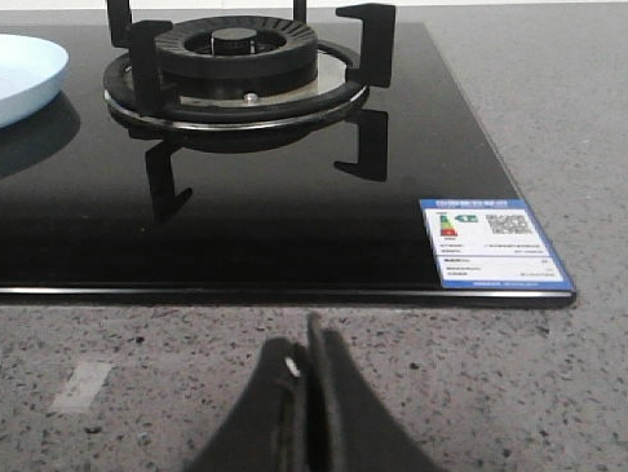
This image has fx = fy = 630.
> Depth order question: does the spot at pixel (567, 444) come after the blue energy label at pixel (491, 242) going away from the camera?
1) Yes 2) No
2)
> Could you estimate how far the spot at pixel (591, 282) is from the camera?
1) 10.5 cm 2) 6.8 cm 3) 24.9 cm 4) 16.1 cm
3)
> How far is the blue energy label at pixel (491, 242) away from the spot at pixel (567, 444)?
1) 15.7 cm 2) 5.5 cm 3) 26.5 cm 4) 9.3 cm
4)
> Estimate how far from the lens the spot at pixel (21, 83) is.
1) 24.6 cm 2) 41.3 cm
2)
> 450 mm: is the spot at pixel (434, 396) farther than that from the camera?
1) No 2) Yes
1)
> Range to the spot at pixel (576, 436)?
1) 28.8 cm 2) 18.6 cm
2)
